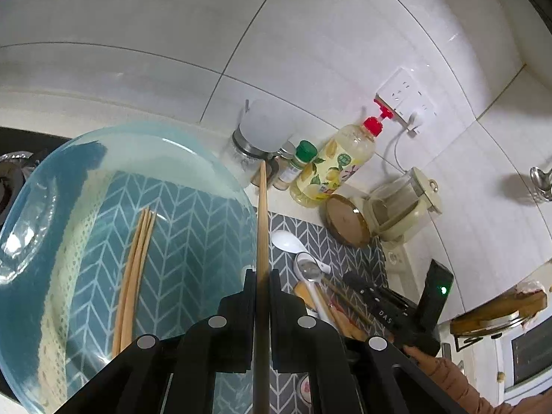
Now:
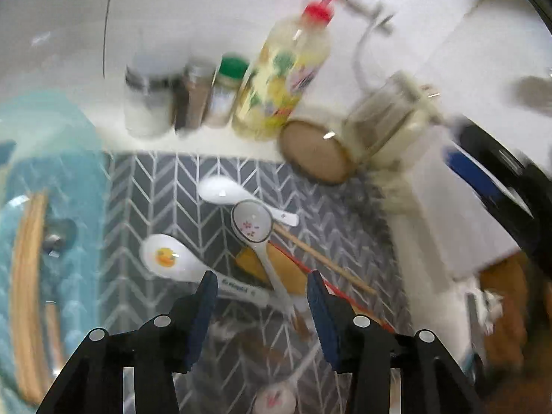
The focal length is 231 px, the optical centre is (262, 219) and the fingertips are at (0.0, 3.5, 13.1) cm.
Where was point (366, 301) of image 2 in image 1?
[367, 331]
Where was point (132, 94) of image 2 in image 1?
[235, 153]
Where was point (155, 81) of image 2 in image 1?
[257, 152]
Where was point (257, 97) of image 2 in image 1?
[317, 179]
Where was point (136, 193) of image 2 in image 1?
[229, 231]
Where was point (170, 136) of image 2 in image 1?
[249, 190]
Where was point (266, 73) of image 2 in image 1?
[329, 164]
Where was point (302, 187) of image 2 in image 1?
[333, 246]
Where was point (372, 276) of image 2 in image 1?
[372, 314]
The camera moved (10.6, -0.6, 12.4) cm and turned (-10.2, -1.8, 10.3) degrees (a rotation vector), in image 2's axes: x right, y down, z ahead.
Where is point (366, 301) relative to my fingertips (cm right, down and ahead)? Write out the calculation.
In image 1: (367, 331)
Lens distortion: too large to triangulate
Estimated depth ≈ 28.9 cm
Right of the camera ≈ 14.8 cm
Down from the camera ≈ 11.7 cm
Offset = (right, down, depth) − fingertips = (14.8, 11.7, 28.9) − (0.0, 3.5, 13.1) = (14.8, 8.2, 15.8) cm
Would the fingertips close on that exact spot? no
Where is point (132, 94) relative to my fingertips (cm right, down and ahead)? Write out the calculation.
In image 1: (235, 153)
Lens distortion: too large to triangulate
Estimated depth ≈ 22.1 cm
Right of the camera ≈ -16.1 cm
Down from the camera ≈ -15.4 cm
Offset = (right, down, depth) − fingertips = (-16.1, -15.4, 22.1) − (0.0, 3.5, 13.1) = (-16.1, -18.9, 9.0) cm
Would the fingertips close on that exact spot? no
